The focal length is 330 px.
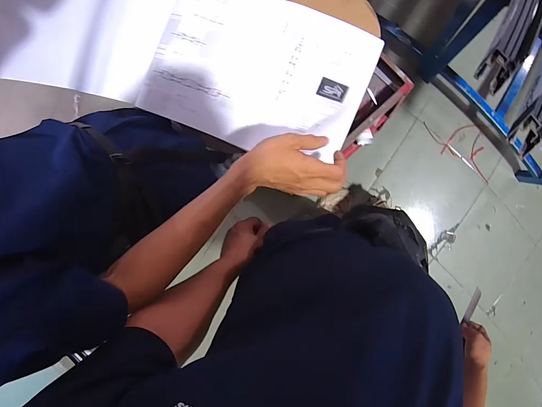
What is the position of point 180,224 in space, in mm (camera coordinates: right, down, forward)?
(-113, 26, 404)

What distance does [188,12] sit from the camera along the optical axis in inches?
21.43

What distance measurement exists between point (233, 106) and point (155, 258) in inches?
12.79

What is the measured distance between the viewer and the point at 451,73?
1061mm

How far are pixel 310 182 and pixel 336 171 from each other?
0.128ft

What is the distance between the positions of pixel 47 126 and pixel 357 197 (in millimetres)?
1144

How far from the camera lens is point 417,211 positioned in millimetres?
1305

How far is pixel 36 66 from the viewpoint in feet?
1.260

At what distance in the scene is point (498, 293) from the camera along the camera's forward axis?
126.4 cm

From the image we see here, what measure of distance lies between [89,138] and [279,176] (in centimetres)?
27.6

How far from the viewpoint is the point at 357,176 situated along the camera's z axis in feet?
4.368

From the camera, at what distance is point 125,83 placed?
1.869 ft

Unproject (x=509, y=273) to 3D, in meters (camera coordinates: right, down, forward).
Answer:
(1.155, 0.253, 1.246)

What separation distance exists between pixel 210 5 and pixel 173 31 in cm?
8.8

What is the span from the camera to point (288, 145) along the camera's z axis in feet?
1.440

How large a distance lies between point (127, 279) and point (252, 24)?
19.41 inches

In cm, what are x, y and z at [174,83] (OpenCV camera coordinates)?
(-16.5, -22.6, 56.8)

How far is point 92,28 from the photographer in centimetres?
45.8
